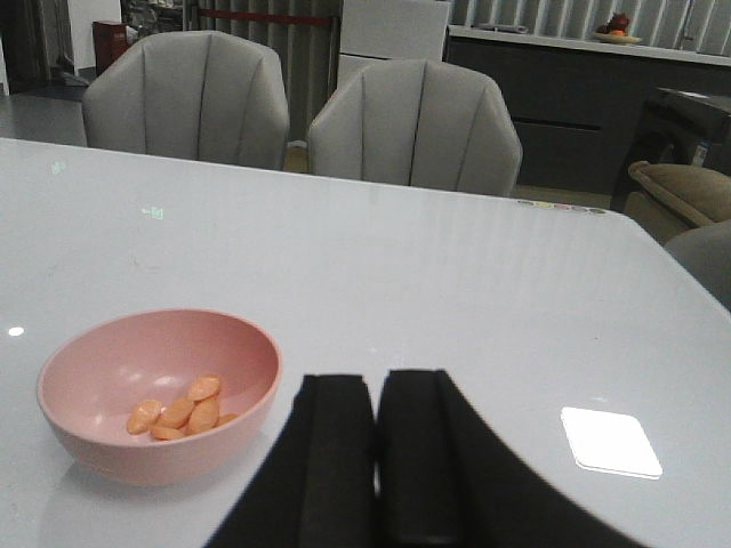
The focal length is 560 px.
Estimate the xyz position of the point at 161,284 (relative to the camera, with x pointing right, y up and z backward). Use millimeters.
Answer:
(-196, -23, -555)

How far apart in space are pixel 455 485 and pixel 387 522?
1.2 centimetres

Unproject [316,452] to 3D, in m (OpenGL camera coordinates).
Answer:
(-0.007, -0.032, -0.094)

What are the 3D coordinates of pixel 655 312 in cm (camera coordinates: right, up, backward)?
(32.2, -5.6, -62.2)

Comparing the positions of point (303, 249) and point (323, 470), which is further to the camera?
point (303, 249)

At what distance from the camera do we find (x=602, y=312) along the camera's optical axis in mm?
607

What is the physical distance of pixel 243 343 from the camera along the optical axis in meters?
0.41

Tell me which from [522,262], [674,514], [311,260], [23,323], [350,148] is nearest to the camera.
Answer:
[674,514]

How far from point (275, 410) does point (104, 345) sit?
12.5 cm

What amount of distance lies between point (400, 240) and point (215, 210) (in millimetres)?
250

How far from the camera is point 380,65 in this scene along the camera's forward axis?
1.36 metres

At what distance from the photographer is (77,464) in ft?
1.13

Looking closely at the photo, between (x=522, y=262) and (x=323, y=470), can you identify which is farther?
(x=522, y=262)

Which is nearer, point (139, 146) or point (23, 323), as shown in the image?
point (23, 323)

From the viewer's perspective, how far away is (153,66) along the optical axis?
1.39 metres

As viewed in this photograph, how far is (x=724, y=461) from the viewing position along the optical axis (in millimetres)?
412

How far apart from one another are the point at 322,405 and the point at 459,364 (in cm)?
39.3

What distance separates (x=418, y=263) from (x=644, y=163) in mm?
1329

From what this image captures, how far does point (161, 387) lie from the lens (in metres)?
0.40

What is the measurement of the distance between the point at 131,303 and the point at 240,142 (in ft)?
3.13

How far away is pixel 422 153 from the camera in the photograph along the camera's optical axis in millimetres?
1385

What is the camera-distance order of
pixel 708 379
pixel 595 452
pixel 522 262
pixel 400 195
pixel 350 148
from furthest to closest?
pixel 350 148 > pixel 400 195 > pixel 522 262 > pixel 708 379 > pixel 595 452

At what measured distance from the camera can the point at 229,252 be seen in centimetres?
63.9
